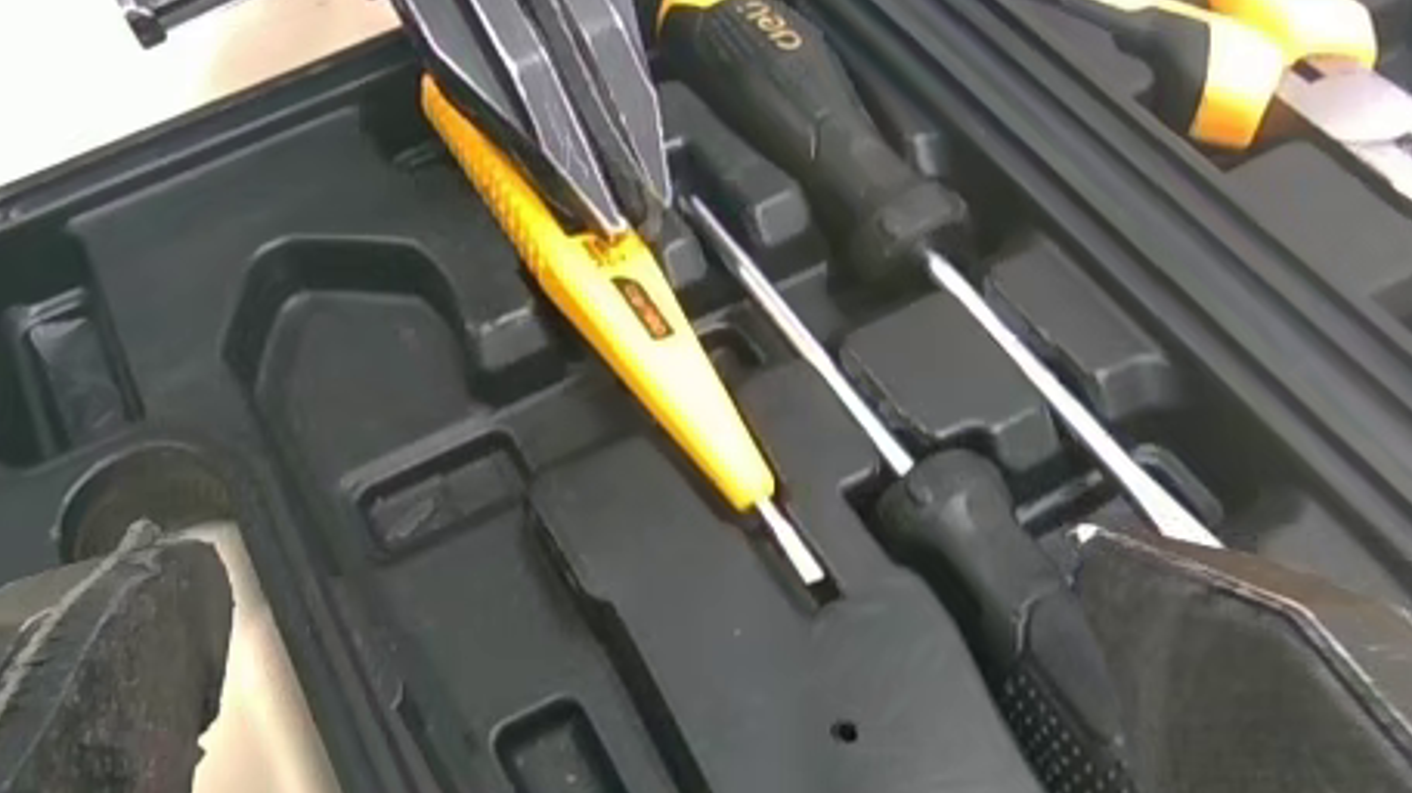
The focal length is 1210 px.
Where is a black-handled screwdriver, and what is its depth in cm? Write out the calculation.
Pixel: (945, 515)
Edge pixels: (945, 597), (1036, 539)
Size in the image = sqrt((1036 - 945)**2 + (597 - 539)**2) = 108 px
Physical size ~ 1.4 cm
Distance from the camera = focal length * physical size / size in the image = 1210 * 1.4 / 108 = 15.7 cm
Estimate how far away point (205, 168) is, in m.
0.223
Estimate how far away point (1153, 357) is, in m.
0.182
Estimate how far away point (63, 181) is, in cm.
21.9
